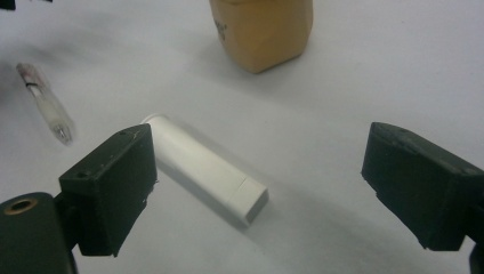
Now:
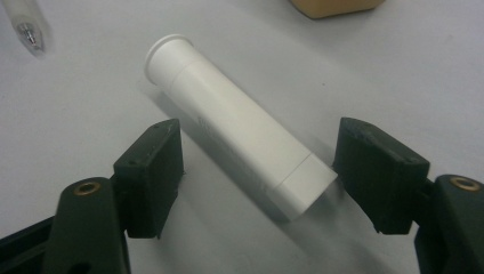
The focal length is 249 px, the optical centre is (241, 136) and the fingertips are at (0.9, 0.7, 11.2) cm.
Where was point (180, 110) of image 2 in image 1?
[162, 162]
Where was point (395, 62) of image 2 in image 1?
[319, 93]
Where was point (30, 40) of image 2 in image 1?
[62, 136]
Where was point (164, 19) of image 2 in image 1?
[150, 99]
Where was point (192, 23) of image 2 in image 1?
[169, 97]
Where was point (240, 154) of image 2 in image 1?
[202, 186]
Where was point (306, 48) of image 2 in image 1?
[252, 97]
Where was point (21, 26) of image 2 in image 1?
[55, 128]
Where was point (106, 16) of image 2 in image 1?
[110, 106]
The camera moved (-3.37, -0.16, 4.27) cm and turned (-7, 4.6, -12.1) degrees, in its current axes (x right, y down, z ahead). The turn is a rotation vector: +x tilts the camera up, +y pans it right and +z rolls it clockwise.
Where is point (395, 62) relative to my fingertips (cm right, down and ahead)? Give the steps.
Match in image 1: (319, 93)
Lens distortion: small
Corrected for the turn = (319, 93) rotated by (7, -4.6, 12.1) degrees = (310, 78)
Parallax in x = 310 - 395 = -85 px
Pixels from centre = 310 - 241 = 69 px
Depth = (focal length × move right - pixels from centre × move ahead) / parallax = (249 × (-3.37) - 69 × 4.27) / (-85) = (-839.13 - 294.63) / (-85) = -1133.76 / (-85) = 13.3 cm
Right of the camera = (x - centre x) × depth / focal length = (395 - 241) × 13.3 / 249 = 8.2 cm
Down from the camera = (y - centre y) × depth / focal length = (62 - 136) × 13.3 / 249 = -4.0 cm
Offset = (right, down, depth) - fingertips = (8.2, -4.0, 13.3) - (0.9, 0.7, 11.2) = (7.3, -4.7, 2.1) cm
Is that point where the fingertips would close? no
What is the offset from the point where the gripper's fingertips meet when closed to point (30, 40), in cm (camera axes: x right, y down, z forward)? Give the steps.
Match in image 1: (62, 136)
Lens distortion: small
Corrected for the turn = (62, 136) rotated by (7, -4.6, 12.1) degrees = (34, 62)
Parallax in y = 62 - 40 = 22 px
Pixels from centre = 62 - 136 = -74 px
Depth = (focal length × move down - pixels from centre × move ahead) / parallax = (249 × (-0.16) - (-74) × 4.27) / 22 = (-39.84 - (-315.98)) / 22 = 276.14 / 22 = 12.6 cm
Right of the camera = (x - centre x) × depth / focal length = (30 - 241) × 12.6 / 249 = -10.7 cm
Down from the camera = (y - centre y) × depth / focal length = (40 - 136) × 12.6 / 249 = -4.9 cm
Offset = (right, down, depth) - fingertips = (-10.7, -4.9, 12.6) - (0.9, 0.7, 11.2) = (-11.6, -5.6, 1.4) cm
Is that point where the fingertips would close? no
